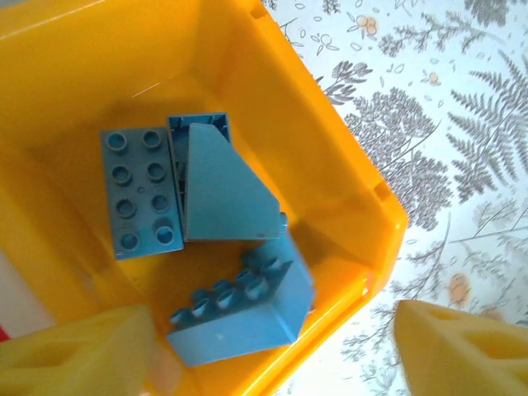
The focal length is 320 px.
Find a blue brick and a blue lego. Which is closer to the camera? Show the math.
Blue brick: pixel (252, 315), depth ~ 12.4 cm
Blue lego: pixel (143, 210), depth ~ 15.4 cm
Depths: 12.4 < 15.4
Closer to the camera: blue brick
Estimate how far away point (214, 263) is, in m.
0.18
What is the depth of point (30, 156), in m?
0.15
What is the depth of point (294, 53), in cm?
12.8
